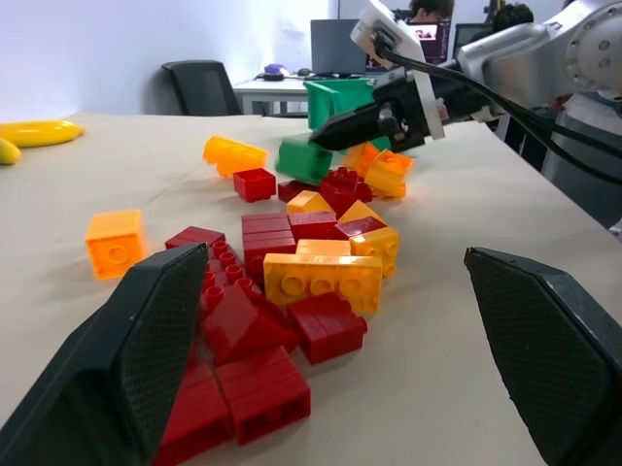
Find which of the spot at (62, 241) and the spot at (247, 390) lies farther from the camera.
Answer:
the spot at (62, 241)
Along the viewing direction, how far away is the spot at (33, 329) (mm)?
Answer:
222 mm
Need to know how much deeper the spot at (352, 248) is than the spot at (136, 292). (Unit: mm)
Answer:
167 mm
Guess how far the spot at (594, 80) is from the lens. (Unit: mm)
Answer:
273 mm
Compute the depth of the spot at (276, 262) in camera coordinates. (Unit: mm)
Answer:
209 mm
